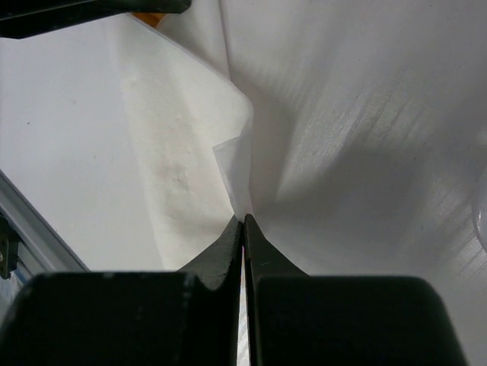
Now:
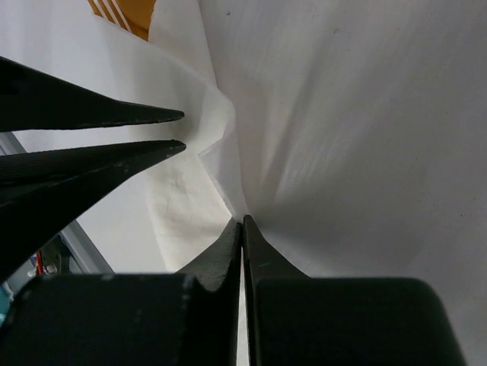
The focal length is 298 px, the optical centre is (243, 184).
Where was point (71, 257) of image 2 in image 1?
[20, 243]
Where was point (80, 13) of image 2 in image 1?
out of view
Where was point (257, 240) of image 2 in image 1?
on the gripper
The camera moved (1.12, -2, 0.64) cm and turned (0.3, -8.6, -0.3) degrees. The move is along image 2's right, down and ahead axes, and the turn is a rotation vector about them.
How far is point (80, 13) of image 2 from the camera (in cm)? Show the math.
Match in image 1: out of view, so can't triangulate
Estimated depth ≈ 23.0 cm
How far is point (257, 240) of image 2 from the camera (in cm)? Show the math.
Match in image 1: it moves with the camera, so can't triangulate
Estimated depth ≈ 10.9 cm
